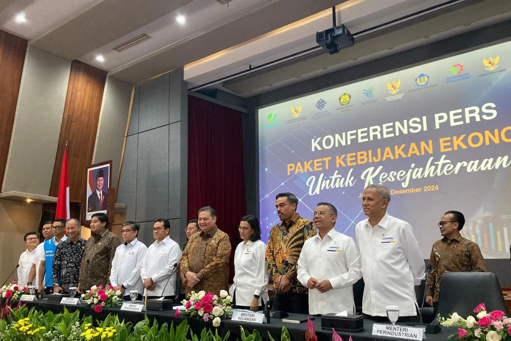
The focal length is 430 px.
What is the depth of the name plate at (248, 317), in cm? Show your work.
Opposite edges: (232, 314), (264, 318)
Real size ≈ 15.8 cm
Size in the image = √((264 − 232)² + (318 − 314)²) = 32 px
Depth = focal length × real size ÷ size in the image = 430 × 15.8 ÷ 32 = 212.3 cm
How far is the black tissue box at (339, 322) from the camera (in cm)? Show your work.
Opposite edges: (321, 321), (363, 324)
Real size ≈ 17.8 cm
Size in the image = √((363 − 321)² + (324 − 321)²) = 42 px
Depth = focal length × real size ÷ size in the image = 430 × 17.8 ÷ 42 = 182.2 cm
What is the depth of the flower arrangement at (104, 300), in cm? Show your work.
Opposite edges: (81, 296), (122, 296)
Real size ≈ 27.2 cm
Size in the image = 122 − 81 = 41 px
Depth = focal length × real size ÷ size in the image = 430 × 27.2 ÷ 41 = 285.3 cm
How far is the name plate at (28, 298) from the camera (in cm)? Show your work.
Opposite edges: (20, 298), (37, 298)
Real size ≈ 13.5 cm
Size in the image = 37 − 20 = 17 px
Depth = focal length × real size ÷ size in the image = 430 × 13.5 ÷ 17 = 341.5 cm
